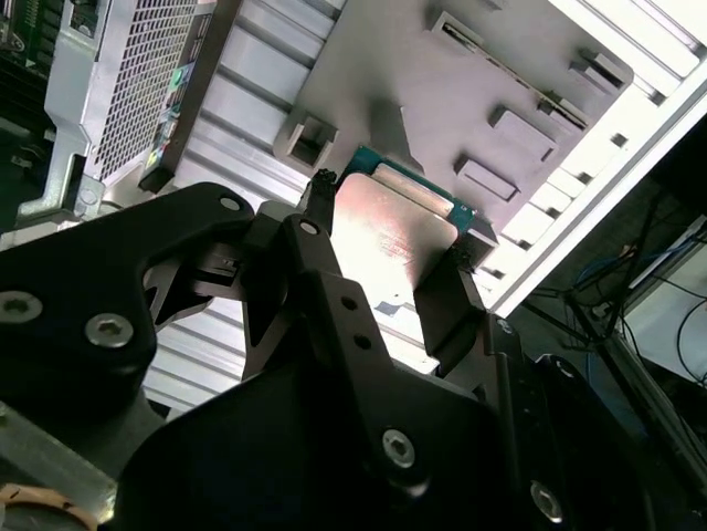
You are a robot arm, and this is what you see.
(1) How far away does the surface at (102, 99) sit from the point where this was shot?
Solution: 21.0 cm
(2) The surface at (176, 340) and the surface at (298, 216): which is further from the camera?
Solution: the surface at (176, 340)
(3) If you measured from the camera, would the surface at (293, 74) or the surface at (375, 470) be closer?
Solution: the surface at (375, 470)
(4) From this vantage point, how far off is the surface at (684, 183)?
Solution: 115.0 cm
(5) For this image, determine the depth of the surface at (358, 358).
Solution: 7.4 cm
